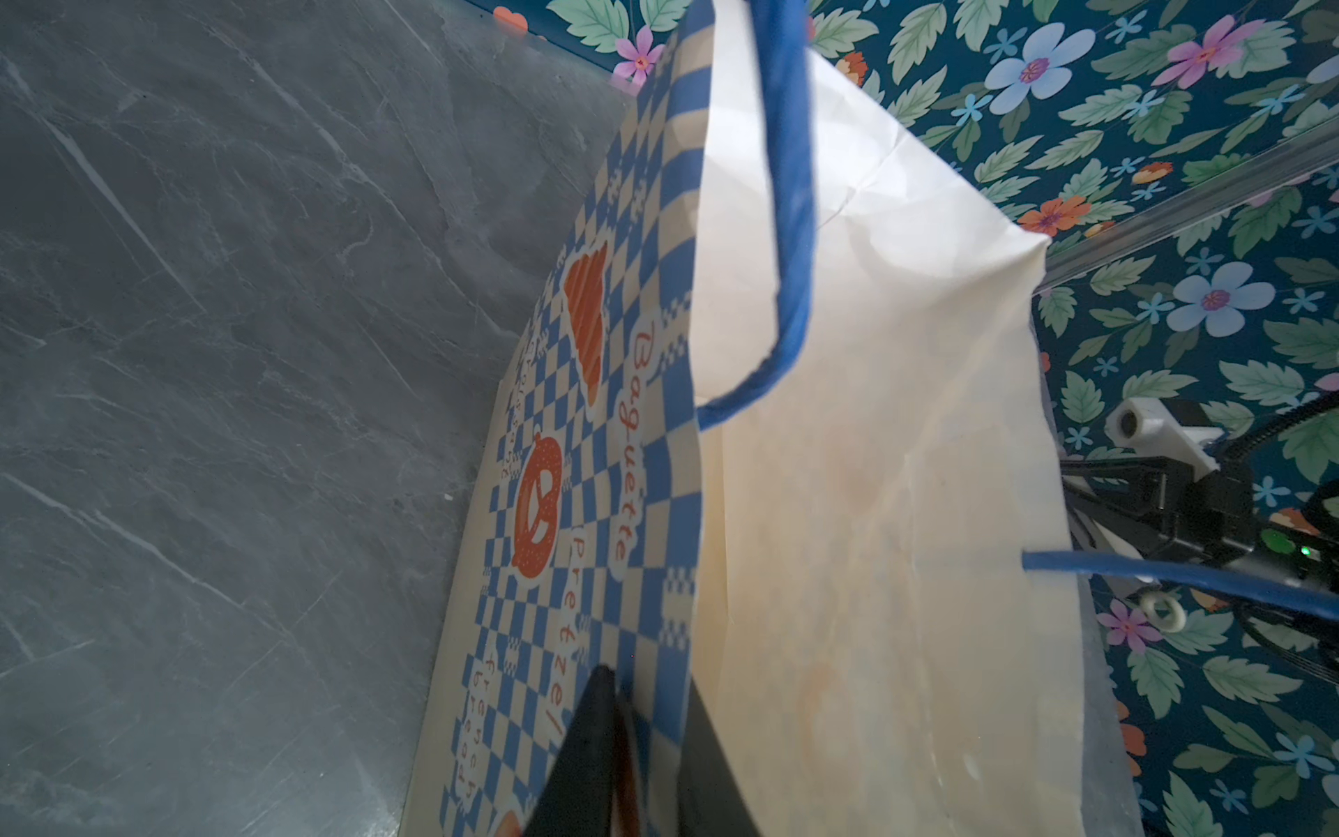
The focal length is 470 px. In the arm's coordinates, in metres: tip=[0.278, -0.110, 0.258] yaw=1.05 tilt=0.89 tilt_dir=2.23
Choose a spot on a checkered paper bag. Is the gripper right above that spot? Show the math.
Checkered paper bag: at (607, 530)
Going straight down, the gripper lands at: (484, 627)
Gap right in the picture ≈ -0.006 m, after correcting for the viewing angle (in raw pixels, the point is right of the landing spot)
Gap up in the picture ≈ 0.031 m
Picture right, in the arm's axes = (cos(yaw), sin(yaw)) = (cos(1.05), sin(1.05)) = (0.498, 0.867)
Picture up, in the arm's axes = (-sin(yaw), cos(yaw)) = (-0.867, 0.498)
Move = gap right × picture right + gap up × picture up = -0.006 × (0.498, 0.867) + 0.031 × (-0.867, 0.498) = (-0.030, 0.010) m
New position = tip + move = (0.278, -0.110) + (-0.030, 0.010) = (0.248, -0.100) m
Distance to move = √((-0.030)² + 0.010²) = 0.032 m
Lined up (within 0.02 m)? 0.032 ≥ 0.02, so no
